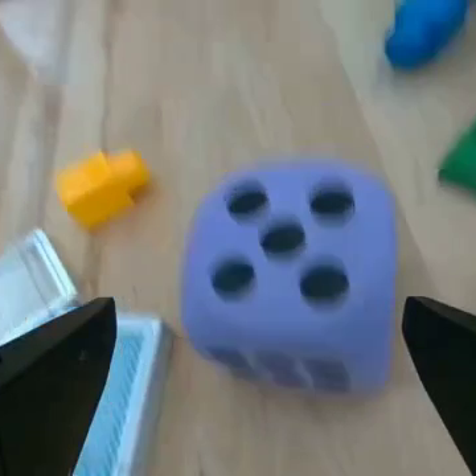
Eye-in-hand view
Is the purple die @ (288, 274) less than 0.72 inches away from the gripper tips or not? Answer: No
